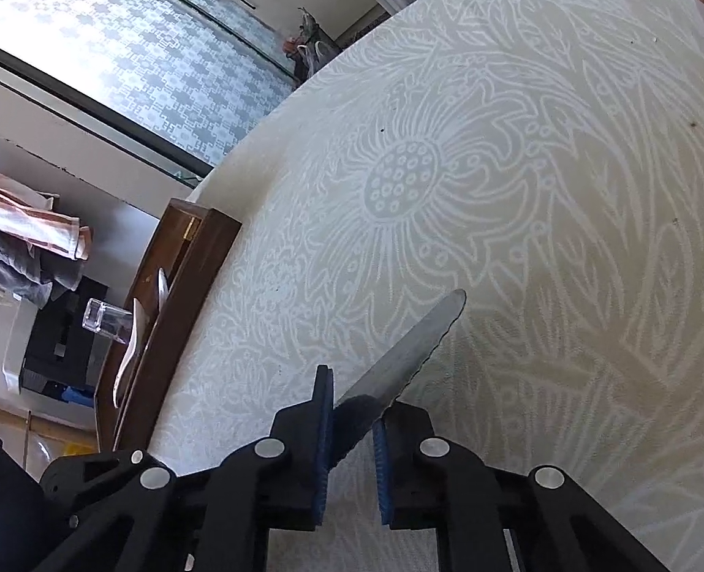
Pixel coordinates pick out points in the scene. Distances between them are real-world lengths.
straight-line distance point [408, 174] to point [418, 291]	6.2 cm
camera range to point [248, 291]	23.6 cm
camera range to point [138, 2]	96.2 cm
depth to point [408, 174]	17.0 cm
